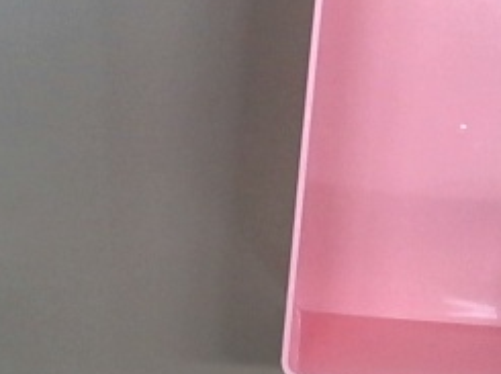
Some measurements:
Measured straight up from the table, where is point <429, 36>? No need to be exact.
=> 0.00 m
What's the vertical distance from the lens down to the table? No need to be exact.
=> 0.58 m
